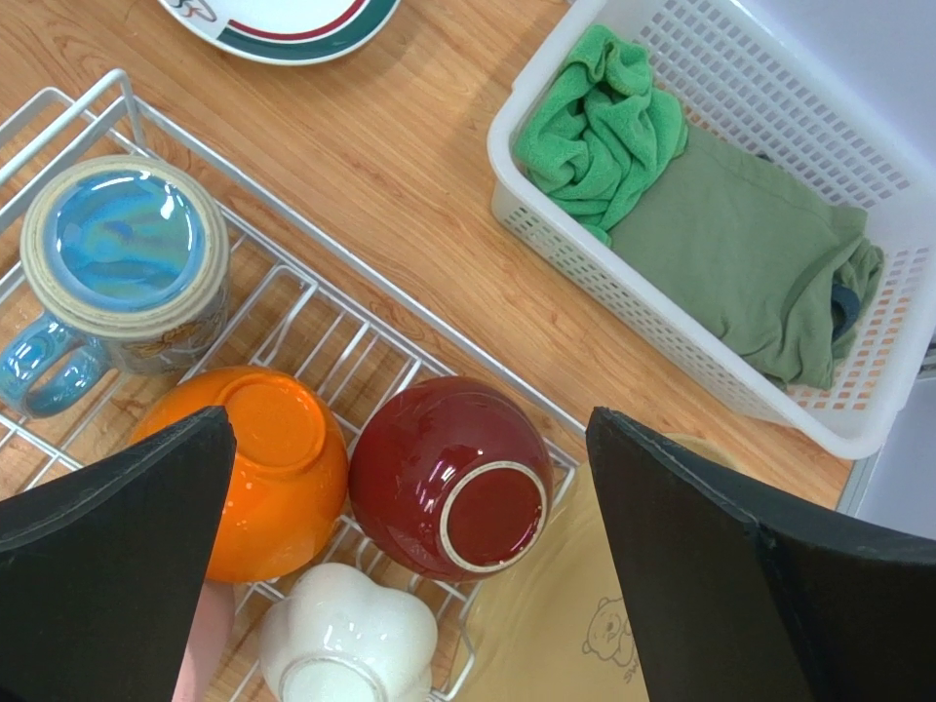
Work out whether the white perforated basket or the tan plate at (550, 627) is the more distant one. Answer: white perforated basket
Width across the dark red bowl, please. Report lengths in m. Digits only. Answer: 0.106
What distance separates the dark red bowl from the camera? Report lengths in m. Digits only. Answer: 0.311
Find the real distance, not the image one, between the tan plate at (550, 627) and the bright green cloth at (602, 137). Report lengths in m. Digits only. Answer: 0.332
